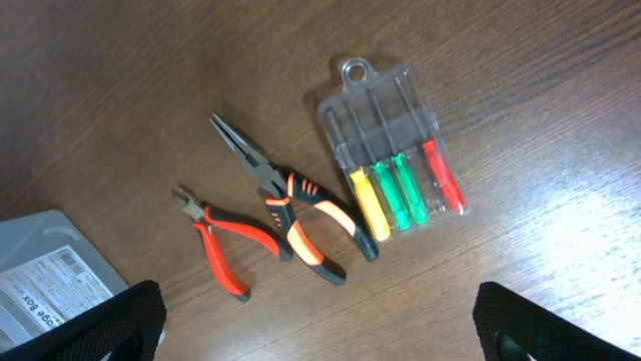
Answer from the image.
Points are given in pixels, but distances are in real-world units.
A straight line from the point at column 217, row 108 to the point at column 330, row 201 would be 11.6 centimetres long.
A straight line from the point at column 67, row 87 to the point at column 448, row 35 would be 31.3 centimetres long.
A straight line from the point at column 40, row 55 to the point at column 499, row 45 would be 36.6 centimetres long.
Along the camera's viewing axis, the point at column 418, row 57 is 22.6 centimetres out.
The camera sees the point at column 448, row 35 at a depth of 21.9 centimetres.
